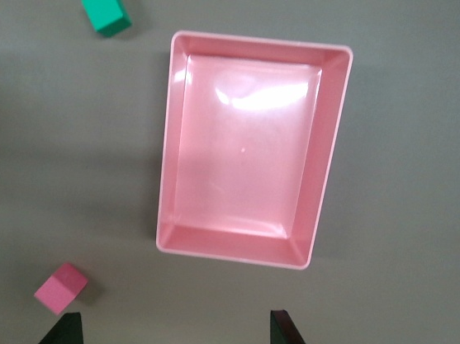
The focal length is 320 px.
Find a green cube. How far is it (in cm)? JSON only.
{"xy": [108, 16], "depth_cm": 47.4}
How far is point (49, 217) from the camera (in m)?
0.621
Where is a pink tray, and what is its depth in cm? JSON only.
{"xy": [255, 105], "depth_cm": 53.3}
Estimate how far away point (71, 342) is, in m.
0.136
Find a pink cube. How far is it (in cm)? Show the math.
Pixel: (60, 289)
Opposite edges: (50, 277), (73, 299)
Span in pixels = √((73 − 50)² + (299 − 277)²) = 32 px
True span ≈ 6.0 cm
Depth = focal length × true span ÷ span in pixels = 320 × 6.0 ÷ 32 = 60.0 cm
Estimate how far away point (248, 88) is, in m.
0.528
